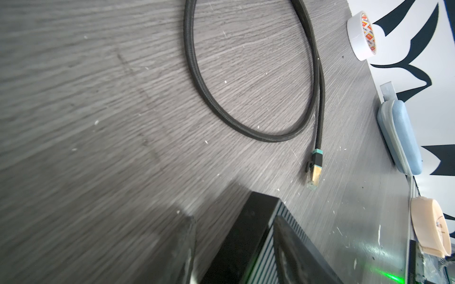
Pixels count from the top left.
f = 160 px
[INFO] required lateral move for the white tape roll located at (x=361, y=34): right
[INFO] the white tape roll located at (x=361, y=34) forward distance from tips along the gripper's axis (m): 0.307
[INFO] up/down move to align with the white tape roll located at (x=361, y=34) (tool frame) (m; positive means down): -0.114
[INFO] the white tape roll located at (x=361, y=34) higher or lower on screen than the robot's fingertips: higher
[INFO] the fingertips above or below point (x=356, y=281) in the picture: above
